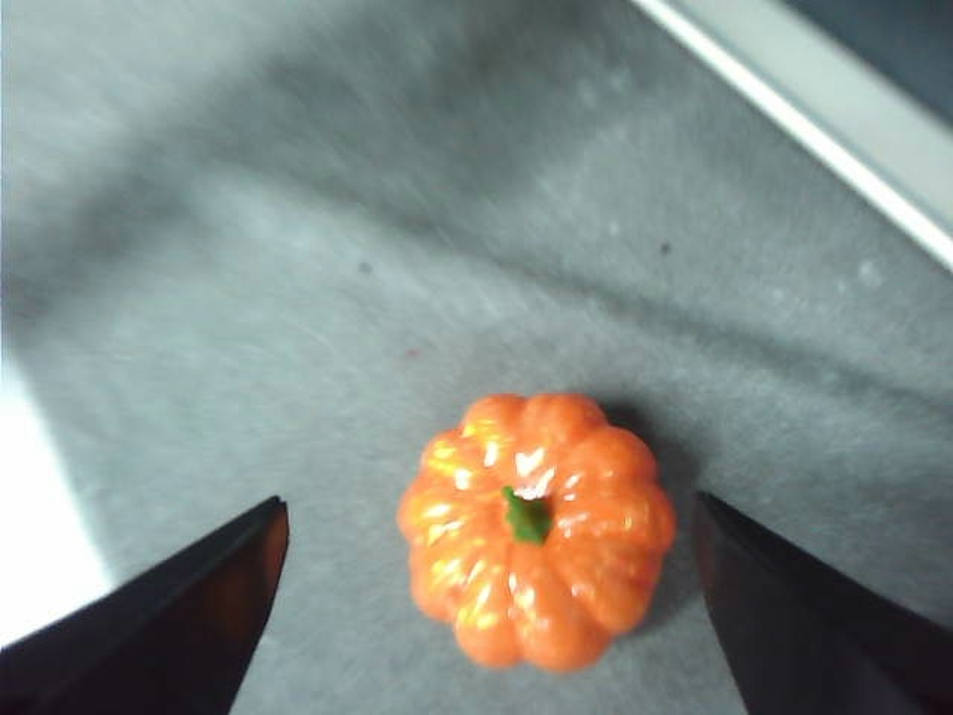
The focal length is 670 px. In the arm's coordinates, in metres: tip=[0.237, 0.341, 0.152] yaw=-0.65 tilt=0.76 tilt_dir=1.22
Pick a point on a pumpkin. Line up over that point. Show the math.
Pumpkin: pixel (538, 529)
Spot straight below the gripper: (544, 539)
Error right in the image ≈ -0.002 m
Error up in the image ≈ 0.002 m
Image right, in the arm's axes = (cos(yaw), sin(yaw)) = (cos(-0.65), sin(-0.65)) = (0.796, -0.605)
Image up, in the arm's axes = (-sin(yaw), cos(yaw)) = (0.605, 0.796)
Move = error right × image right + error up × image up = -0.002 × (0.796, -0.605) + 0.002 × (0.605, 0.796) = (0.000, 0.003) m
Goal = tip + move = (0.237, 0.341) + (0.000, 0.003) = (0.237, 0.344) m
Distance to move = √(0.000² + 0.003²) = 0.003 m
Lined up already (within 0.02 m)? 0.003 < 0.02, so yes
